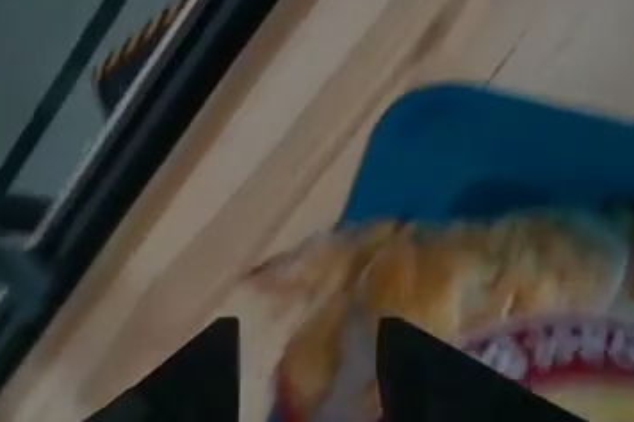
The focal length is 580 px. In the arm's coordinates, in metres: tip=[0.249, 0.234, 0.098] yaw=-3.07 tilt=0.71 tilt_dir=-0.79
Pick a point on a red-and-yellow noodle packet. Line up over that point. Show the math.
Red-and-yellow noodle packet: at (529, 351)
Going straight down, the gripper lands at: (367, 349)
Offset right in the picture: about 0.034 m
Offset up in the picture: about -0.001 m
Picture right, in the arm's axes = (cos(yaw), sin(yaw)) = (cos(-3.07), sin(-3.07)) = (-0.997, -0.072)
Picture up, in the arm's axes = (-sin(yaw), cos(yaw)) = (0.072, -0.997)
Move = offset right * picture right + offset up * picture up = 0.034 * (-0.997, -0.072) + (-0.001) * (0.072, -0.997) = (-0.034, -0.001) m
Goal = tip + move = (0.249, 0.234) + (-0.034, -0.001) = (0.215, 0.233) m
Distance to move = sqrt((-0.034)^2 + (-0.001)^2) = 0.034 m
Lined up already (within 0.02 m)? 0.034 >= 0.02, so no
